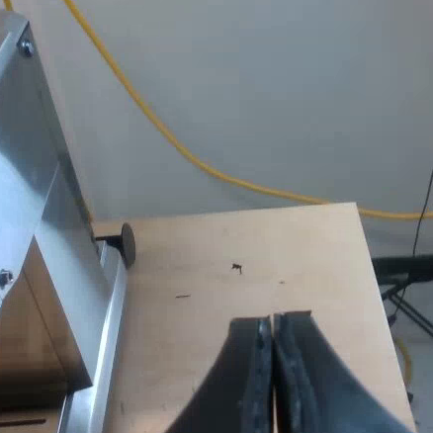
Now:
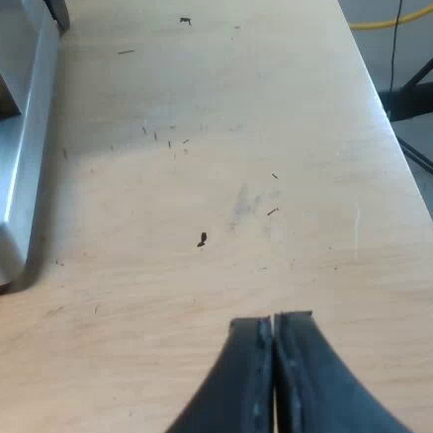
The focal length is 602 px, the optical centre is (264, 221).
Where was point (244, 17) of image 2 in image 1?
[288, 271]
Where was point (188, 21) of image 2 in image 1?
[239, 268]
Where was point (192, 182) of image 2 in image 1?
out of view
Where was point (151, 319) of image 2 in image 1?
out of view
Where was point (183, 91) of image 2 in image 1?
hidden
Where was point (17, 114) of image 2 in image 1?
[89, 385]
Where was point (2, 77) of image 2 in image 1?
[83, 360]
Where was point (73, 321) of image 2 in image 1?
out of view
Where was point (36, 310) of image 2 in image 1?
out of view
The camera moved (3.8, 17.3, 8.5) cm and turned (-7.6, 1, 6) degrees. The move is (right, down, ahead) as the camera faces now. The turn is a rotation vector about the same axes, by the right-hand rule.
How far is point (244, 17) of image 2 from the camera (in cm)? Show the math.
In image 1: (288, 271)
Lens distortion: small
Corrected for the turn = (288, 271) rotated by (7.6, -1, -6) degrees = (278, 189)
Parallax in y = 189 - 17 = 172 px
Pixels from centre = 189 - 221 = -32 px
Depth = (focal length * move down - pixels from centre * move ahead) / parallax = (602 * 17.3 - (-32) * 8.5) / 172 = (10414.6 - (-272)) / 172 = 10686.6 / 172 = 62.1 cm
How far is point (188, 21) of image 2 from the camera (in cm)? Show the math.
In image 1: (239, 268)
Lens distortion: small
Corrected for the turn = (239, 268) rotated by (7.6, -1, -6) degrees = (229, 191)
Parallax in y = 191 - 21 = 170 px
Pixels from centre = 191 - 221 = -30 px
Depth = (focal length * move down - pixels from centre * move ahead) / parallax = (602 * 17.3 - (-30) * 8.5) / 170 = (10414.6 - (-255)) / 170 = 10669.6 / 170 = 62.8 cm
